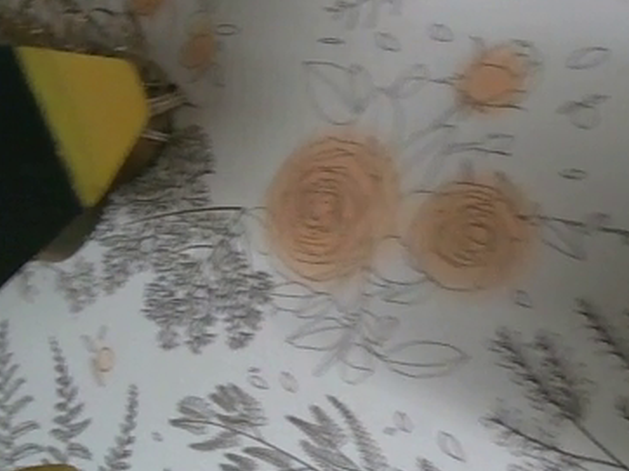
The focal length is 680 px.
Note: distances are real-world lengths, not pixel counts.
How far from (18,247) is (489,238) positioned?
10.1 cm

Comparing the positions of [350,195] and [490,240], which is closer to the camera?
[490,240]

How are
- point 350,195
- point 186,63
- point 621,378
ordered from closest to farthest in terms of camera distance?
point 621,378, point 350,195, point 186,63

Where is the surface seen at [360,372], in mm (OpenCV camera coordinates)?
(12, 34, 168)

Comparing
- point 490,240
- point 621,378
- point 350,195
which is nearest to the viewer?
point 621,378

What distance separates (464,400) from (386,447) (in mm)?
23

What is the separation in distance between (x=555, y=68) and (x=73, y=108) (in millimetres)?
108

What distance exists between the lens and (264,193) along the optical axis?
19.6cm

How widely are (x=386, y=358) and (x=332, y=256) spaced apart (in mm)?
31

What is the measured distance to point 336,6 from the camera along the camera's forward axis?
0.638 feet

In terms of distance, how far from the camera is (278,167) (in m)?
0.195

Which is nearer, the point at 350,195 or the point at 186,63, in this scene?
the point at 350,195

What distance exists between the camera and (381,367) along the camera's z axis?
16.5 centimetres

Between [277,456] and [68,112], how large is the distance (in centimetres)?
9.7

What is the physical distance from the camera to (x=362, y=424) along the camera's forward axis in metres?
0.165

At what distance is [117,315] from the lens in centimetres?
22.1

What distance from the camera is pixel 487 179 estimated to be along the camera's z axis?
0.158m

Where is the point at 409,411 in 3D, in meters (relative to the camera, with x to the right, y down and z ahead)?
(0.022, 0.041, 0.158)

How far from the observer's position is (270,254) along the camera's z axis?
0.626ft

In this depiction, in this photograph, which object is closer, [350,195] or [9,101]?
[9,101]

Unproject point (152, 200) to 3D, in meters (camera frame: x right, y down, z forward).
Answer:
(-0.051, -0.011, 0.222)

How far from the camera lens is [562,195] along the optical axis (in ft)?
0.482

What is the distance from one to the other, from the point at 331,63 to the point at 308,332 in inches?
2.96
